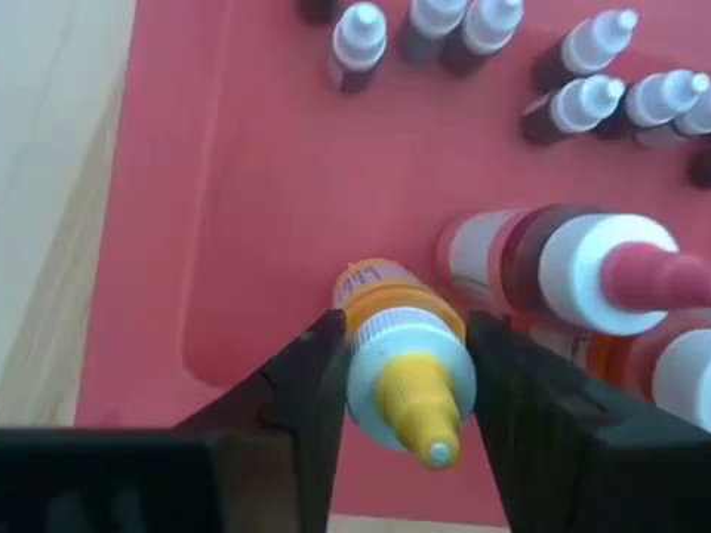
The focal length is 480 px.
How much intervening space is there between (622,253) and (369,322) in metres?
0.05

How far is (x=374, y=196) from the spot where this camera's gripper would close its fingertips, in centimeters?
9.6

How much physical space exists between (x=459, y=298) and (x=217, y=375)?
99 millimetres

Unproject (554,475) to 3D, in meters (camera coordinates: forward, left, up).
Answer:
(0.064, -0.027, -0.028)

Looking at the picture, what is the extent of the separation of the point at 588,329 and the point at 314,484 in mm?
72

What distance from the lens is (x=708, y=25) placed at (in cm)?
20.8

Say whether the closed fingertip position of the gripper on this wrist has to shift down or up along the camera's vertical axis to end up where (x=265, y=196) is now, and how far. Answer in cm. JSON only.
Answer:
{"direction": "up", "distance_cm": 4.6}

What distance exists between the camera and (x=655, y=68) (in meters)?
0.20

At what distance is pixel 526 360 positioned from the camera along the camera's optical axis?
0.263 feet

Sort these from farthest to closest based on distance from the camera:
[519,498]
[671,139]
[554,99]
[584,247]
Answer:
[671,139] > [554,99] > [584,247] > [519,498]

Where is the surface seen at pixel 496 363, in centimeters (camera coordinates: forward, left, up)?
(8.2, -2.4, -1.7)

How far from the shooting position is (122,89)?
181 millimetres

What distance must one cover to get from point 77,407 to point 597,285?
184 millimetres

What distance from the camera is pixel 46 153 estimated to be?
7.03 inches

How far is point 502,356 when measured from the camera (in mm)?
83

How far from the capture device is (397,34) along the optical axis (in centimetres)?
19.1

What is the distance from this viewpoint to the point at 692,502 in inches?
1.60

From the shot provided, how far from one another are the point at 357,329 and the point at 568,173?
14.6 cm

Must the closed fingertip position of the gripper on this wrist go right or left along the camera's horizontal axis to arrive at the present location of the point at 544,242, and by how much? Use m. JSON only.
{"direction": "right", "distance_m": 0.035}

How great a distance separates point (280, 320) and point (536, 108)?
131 millimetres

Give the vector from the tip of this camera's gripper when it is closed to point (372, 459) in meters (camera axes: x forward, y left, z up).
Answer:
(0.088, 0.004, -0.061)

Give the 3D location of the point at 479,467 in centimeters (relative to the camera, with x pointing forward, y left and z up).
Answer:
(20.3, -5.3, -8.5)

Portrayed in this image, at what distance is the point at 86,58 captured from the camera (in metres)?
0.18

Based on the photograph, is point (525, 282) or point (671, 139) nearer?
point (525, 282)

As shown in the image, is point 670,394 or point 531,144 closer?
point 670,394

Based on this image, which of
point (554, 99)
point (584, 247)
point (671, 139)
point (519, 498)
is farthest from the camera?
point (671, 139)

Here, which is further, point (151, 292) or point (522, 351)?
point (151, 292)
